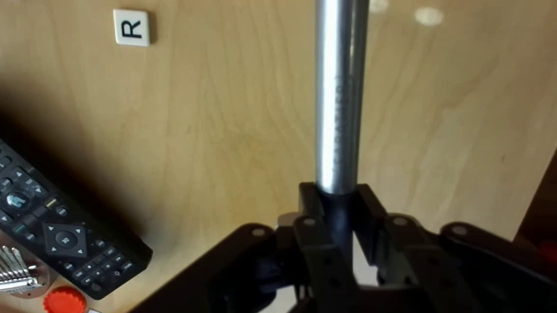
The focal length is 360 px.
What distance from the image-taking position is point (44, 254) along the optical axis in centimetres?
23.5

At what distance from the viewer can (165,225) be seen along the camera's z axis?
0.262 metres

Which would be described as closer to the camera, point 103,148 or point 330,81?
point 330,81

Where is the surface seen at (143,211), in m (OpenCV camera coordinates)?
(-0.099, 0.040, 0.257)

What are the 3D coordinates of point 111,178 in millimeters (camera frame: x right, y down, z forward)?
(-117, 15, 246)

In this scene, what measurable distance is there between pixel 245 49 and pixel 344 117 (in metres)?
0.102

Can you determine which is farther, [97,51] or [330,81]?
[97,51]

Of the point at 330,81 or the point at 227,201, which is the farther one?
the point at 227,201

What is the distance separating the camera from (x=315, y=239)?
11.5cm

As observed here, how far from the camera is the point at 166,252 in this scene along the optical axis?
0.271 meters

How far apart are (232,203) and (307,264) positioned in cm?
16.8

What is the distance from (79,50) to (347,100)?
16.9cm

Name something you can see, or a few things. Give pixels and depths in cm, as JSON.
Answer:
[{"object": "silver handle", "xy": [341, 93], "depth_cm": 13.9}, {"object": "small thumb piano", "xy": [8, 269], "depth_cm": 24.4}]

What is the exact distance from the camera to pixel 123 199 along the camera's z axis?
25.3 cm

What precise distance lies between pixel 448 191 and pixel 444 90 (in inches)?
2.94

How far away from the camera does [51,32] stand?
20.8cm

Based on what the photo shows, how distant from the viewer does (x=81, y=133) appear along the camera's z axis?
23.3 cm

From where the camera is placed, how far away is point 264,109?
23.3 cm
